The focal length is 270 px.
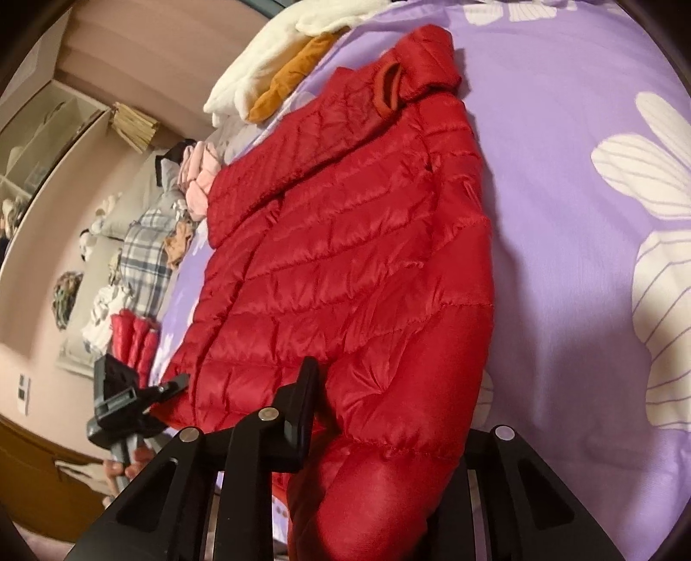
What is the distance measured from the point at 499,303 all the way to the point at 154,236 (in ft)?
4.178

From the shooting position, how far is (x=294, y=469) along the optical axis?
6.4 cm

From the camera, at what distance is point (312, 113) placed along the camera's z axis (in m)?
0.233

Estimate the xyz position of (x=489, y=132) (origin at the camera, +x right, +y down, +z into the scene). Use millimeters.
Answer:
(97, -110, 134)

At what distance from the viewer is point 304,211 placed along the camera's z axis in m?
0.210

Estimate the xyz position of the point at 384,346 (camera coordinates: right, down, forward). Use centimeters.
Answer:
(1.5, 1.9, 9.9)

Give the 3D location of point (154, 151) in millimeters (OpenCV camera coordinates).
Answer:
(-1305, -990, 1276)

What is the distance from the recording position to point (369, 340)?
0.109 m

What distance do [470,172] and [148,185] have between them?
5.576 feet

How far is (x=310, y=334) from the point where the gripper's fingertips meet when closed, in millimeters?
27

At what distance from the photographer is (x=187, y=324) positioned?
44.7 cm

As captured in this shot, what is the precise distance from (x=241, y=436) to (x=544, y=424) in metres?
0.105

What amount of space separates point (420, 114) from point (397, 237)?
0.113 metres

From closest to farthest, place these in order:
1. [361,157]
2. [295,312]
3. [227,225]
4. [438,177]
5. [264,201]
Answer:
[438,177], [295,312], [361,157], [264,201], [227,225]

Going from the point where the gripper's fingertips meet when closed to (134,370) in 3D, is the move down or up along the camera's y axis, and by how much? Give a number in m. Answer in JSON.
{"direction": "down", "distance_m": 0.075}

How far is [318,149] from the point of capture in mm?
216

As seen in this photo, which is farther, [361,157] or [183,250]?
[183,250]

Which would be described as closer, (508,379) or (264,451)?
(264,451)

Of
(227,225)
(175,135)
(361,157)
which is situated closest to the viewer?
(361,157)

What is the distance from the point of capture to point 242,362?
0.534 feet

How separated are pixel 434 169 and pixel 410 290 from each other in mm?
85

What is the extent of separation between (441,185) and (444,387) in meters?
0.102

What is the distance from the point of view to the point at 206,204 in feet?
2.312

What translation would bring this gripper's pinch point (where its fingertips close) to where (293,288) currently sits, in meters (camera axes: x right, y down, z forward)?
(-0.034, -0.041, 0.036)

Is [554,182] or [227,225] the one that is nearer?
[554,182]

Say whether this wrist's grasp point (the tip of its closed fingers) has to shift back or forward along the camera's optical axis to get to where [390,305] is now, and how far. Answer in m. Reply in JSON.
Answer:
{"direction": "back", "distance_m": 0.021}

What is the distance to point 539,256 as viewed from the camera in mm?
94
